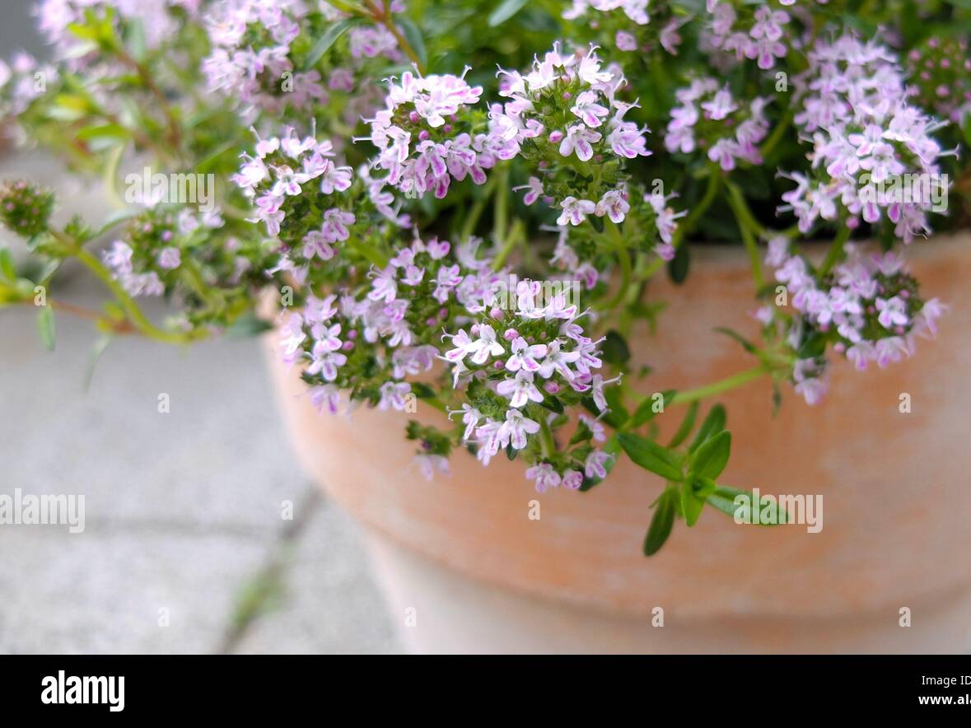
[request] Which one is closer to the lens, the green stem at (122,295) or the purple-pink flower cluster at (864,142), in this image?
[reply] purple-pink flower cluster
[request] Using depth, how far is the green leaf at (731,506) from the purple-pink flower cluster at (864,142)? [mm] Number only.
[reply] 55
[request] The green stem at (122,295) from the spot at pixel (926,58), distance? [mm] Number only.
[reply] 139
